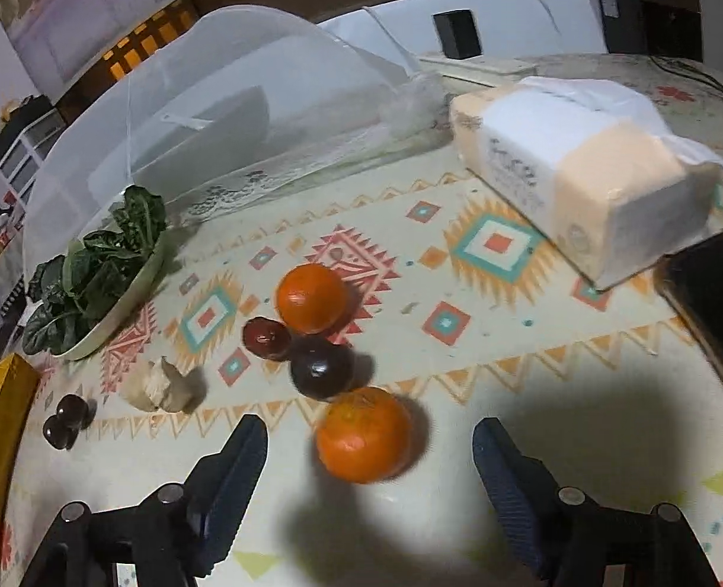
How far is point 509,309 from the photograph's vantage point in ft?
0.501

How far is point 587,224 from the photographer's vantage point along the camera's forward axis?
0.122 metres

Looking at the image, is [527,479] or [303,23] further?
[303,23]

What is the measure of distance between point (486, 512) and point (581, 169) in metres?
0.132

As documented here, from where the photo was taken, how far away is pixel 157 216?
0.953 feet

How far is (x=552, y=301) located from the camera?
14.7 centimetres

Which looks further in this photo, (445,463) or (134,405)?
(134,405)

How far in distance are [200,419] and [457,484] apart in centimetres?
13.3

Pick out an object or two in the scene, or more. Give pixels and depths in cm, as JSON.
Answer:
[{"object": "dark plum", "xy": [322, 366], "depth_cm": 13.9}, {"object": "patterned cloth", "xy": [582, 391], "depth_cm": 11.6}, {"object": "red-brown fruit", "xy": [266, 336], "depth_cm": 17.0}, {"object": "tissue pack", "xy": [582, 166], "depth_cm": 11.8}]

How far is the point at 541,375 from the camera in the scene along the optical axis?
0.127 meters

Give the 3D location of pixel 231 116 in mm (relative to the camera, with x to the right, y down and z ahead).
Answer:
(-123, -171, 303)

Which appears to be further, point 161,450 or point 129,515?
point 161,450

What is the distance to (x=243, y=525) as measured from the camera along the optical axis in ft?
0.405

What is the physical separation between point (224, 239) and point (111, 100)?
1.063ft

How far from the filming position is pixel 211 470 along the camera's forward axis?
80 millimetres

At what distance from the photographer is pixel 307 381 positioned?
5.57 inches

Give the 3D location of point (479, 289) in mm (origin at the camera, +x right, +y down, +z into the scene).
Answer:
(56, -2, 166)

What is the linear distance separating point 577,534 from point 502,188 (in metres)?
0.176
